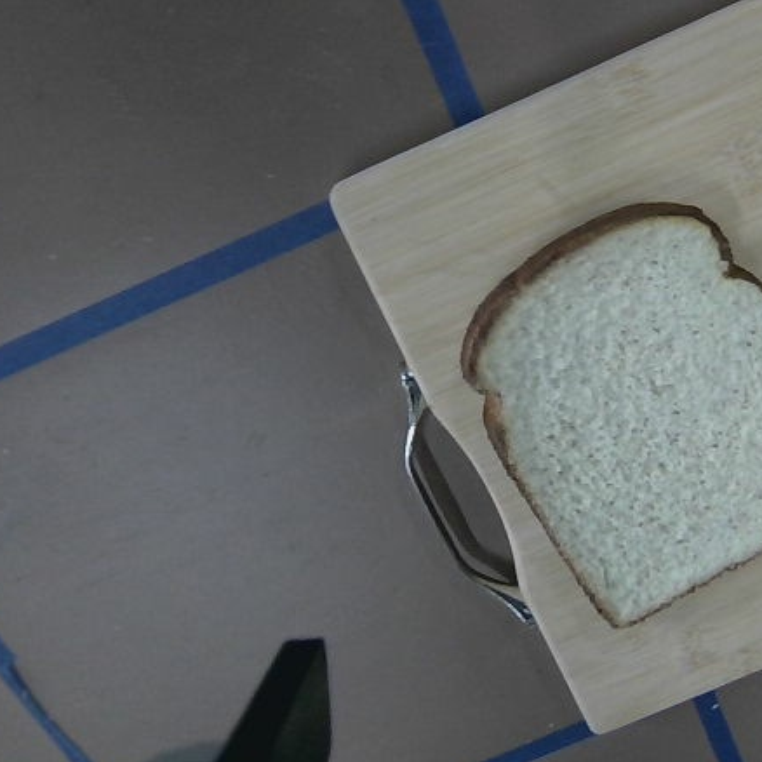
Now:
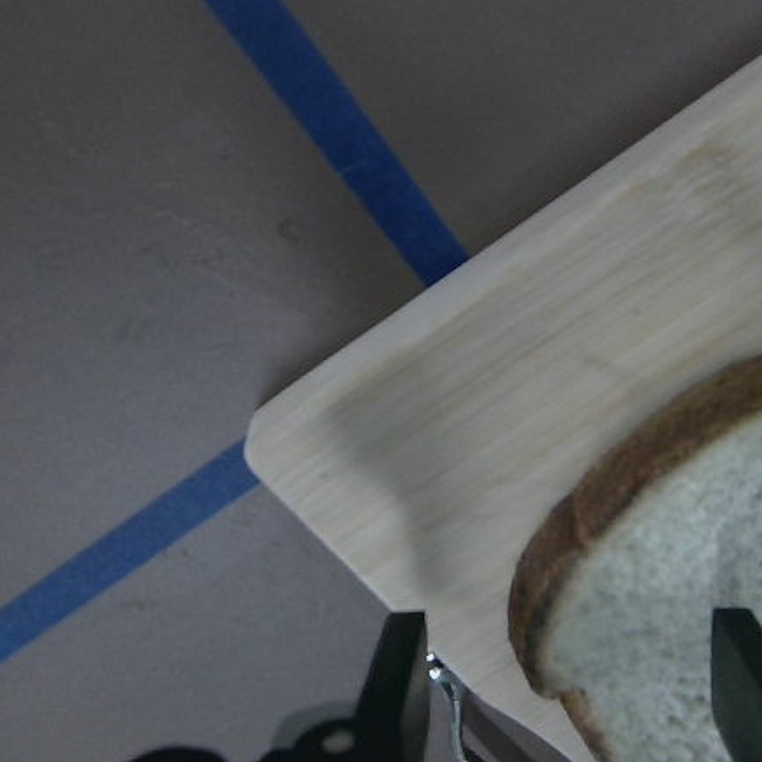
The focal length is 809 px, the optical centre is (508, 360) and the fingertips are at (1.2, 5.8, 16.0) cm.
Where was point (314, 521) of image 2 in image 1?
[358, 250]
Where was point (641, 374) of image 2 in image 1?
[571, 200]
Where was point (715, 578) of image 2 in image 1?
[593, 335]
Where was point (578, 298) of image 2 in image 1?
[543, 142]
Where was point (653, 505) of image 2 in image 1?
[563, 272]
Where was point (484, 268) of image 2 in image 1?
[493, 116]
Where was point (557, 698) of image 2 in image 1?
[482, 393]
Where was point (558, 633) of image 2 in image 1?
[492, 348]
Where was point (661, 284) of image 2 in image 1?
[592, 144]
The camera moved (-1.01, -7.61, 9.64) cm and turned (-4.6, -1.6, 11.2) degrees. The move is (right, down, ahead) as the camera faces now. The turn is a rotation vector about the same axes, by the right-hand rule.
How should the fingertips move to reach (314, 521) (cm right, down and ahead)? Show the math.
Same point in image 1: (358, 250)
Lens distortion: small
Corrected for the turn = (358, 250) rotated by (4.6, 1.6, -11.2) degrees = (354, 214)
Shift in y = 214 - 521 = -307 px
Pixels from centre = 214 - 360 = -146 px
Depth = (focal length * move down - pixels from centre * move ahead) / shift = (809 * (-7.61) - (-146) * 9.64) / (-307) = (-6156.49 - (-1407.44)) / (-307) = -4749.05 / (-307) = 15.5 cm
Right of the camera = (x - centre x) * depth / focal length = (314 - 508) * 15.5 / 809 = -3.7 cm
Down from the camera = (y - centre y) * depth / focal length = (521 - 360) * 15.5 / 809 = 3.1 cm
From the fingertips = (right, down, depth) - fingertips = (-3.7, 3.1, 15.5) - (1.2, 5.8, 16.0) = (-4.9, -2.7, -0.5) cm
Is that point where the fingertips would close? no
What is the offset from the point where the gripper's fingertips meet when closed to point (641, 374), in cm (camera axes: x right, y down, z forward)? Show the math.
Same point in image 1: (571, 200)
Lens distortion: small
Corrected for the turn = (571, 200) rotated by (4.6, 1.6, -11.2) degrees = (556, 120)
Shift in y = 120 - 374 = -254 px
Pixels from centre = 120 - 360 = -240 px
Depth = (focal length * move down - pixels from centre * move ahead) / shift = (809 * (-7.61) - (-240) * 9.64) / (-254) = (-6156.49 - (-2313.6)) / (-254) = -3842.89 / (-254) = 15.1 cm
Right of the camera = (x - centre x) * depth / focal length = (641 - 508) * 15.1 / 809 = 2.5 cm
Down from the camera = (y - centre y) * depth / focal length = (374 - 360) * 15.1 / 809 = 0.3 cm
From the fingertips = (right, down, depth) - fingertips = (2.5, 0.3, 15.1) - (1.2, 5.8, 16.0) = (1.3, -5.5, -0.9) cm
Is that point where the fingertips would close? no
